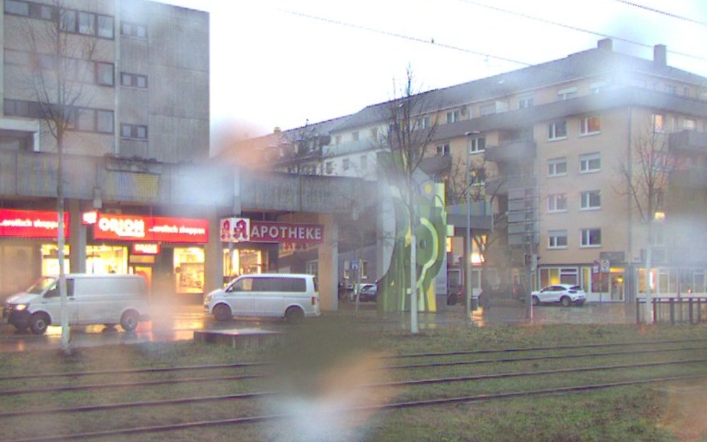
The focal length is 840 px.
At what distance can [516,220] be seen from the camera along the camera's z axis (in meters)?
46.1

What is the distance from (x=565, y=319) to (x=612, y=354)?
465 inches

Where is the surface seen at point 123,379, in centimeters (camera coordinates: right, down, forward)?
(-295, 197, 1055)

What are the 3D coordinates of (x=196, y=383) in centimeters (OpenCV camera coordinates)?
(-195, 195, 1034)

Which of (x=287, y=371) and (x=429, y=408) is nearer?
(x=429, y=408)

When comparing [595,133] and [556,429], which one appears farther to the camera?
[595,133]

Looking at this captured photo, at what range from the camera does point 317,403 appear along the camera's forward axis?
9.07m

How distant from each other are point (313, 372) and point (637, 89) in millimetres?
60213

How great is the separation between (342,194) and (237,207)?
6510 millimetres

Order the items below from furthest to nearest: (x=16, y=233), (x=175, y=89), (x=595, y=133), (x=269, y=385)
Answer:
1. (x=595, y=133)
2. (x=175, y=89)
3. (x=16, y=233)
4. (x=269, y=385)

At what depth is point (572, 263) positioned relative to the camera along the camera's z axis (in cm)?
7039

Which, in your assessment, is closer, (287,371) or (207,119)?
(287,371)

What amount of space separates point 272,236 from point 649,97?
33694mm

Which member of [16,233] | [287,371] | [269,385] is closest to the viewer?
[269,385]

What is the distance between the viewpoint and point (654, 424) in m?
8.47

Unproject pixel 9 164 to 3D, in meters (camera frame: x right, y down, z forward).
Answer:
(-13.81, -2.27, 32.31)

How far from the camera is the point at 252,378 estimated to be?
1104 centimetres

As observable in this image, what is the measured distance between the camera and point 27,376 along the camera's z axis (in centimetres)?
1065

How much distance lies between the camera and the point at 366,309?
38.8m

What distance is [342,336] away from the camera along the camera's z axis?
18.7 m

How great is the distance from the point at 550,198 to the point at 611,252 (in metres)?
6.78

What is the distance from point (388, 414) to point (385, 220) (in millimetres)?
38173

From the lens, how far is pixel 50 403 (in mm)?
8378
